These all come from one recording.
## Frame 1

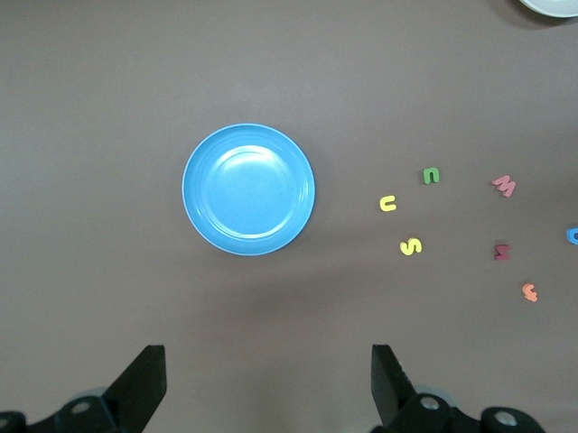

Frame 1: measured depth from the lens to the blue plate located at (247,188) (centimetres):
53.9
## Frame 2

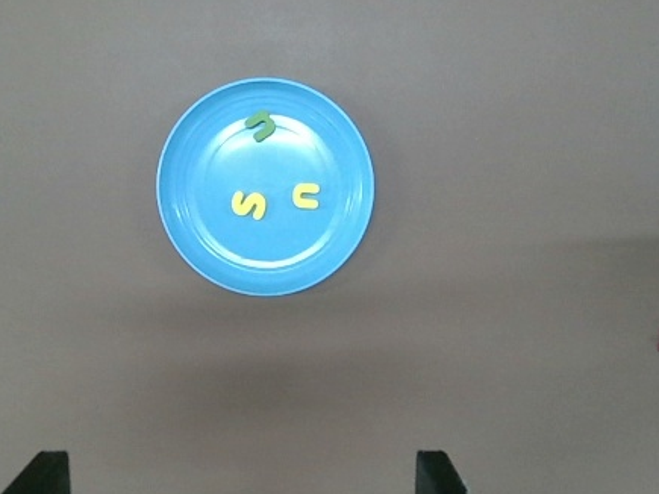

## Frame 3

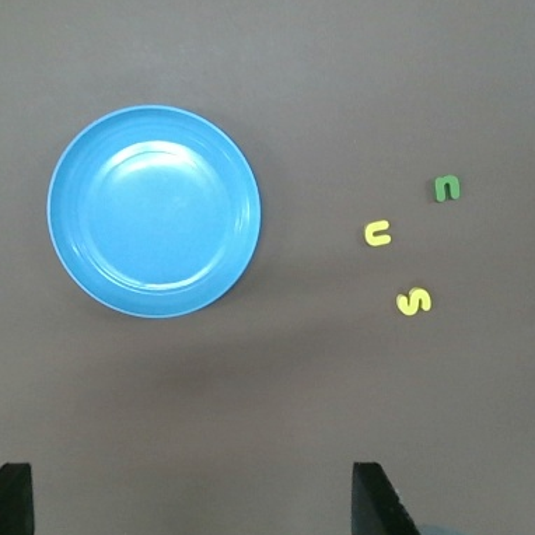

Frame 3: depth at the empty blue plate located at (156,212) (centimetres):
52.1
